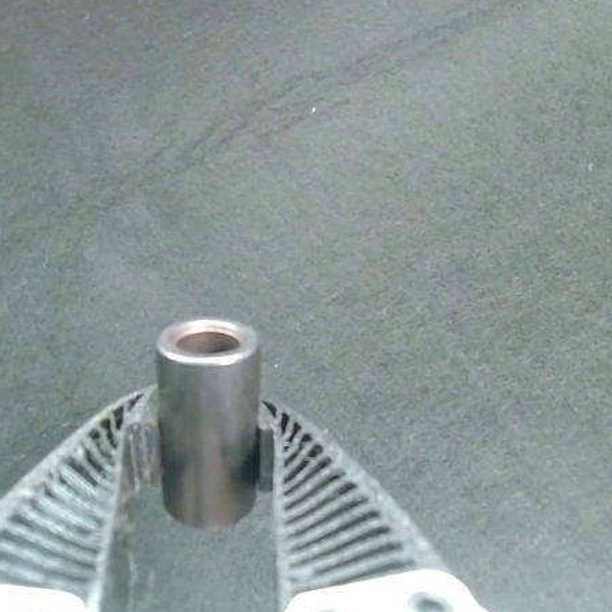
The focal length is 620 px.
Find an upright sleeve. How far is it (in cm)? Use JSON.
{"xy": [207, 419], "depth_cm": 11.0}
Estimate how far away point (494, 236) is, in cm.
20.6
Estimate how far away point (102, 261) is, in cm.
21.0
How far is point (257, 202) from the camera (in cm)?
21.7
